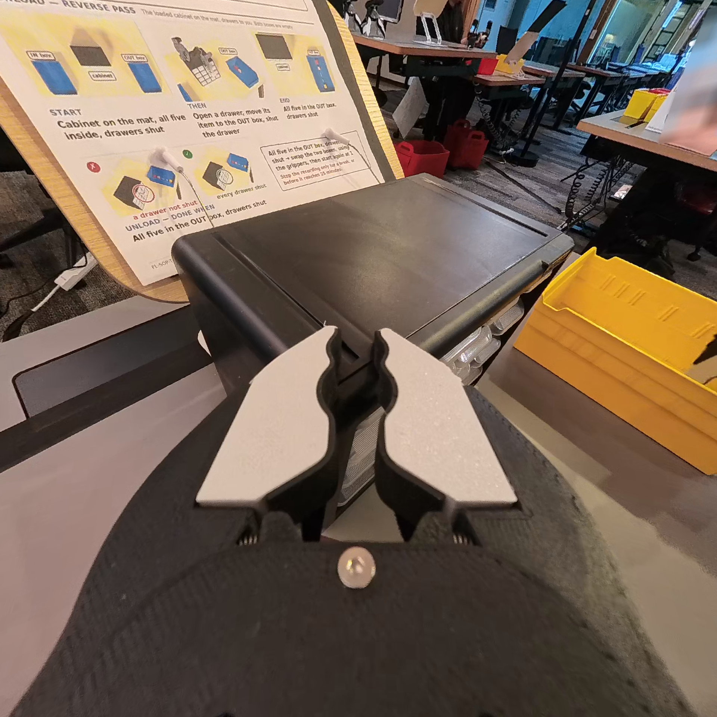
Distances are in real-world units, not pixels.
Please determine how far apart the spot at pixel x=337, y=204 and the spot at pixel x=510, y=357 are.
35.3 centimeters
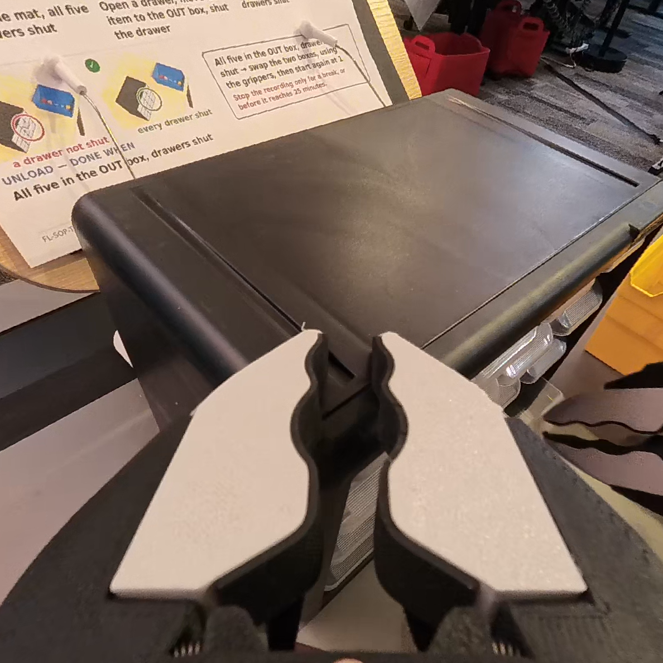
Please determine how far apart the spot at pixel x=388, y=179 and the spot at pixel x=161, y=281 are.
11.9 centimeters
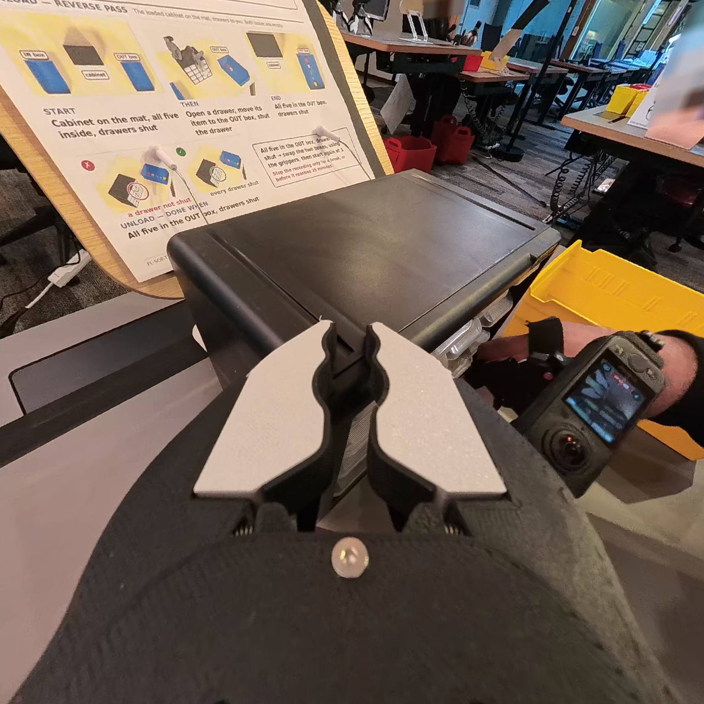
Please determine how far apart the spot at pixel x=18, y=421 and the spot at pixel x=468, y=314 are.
44.7 centimeters
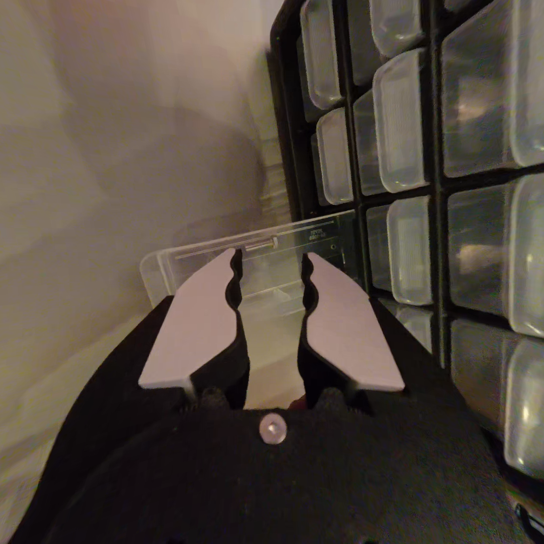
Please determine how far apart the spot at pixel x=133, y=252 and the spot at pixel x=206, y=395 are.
12.6 centimeters
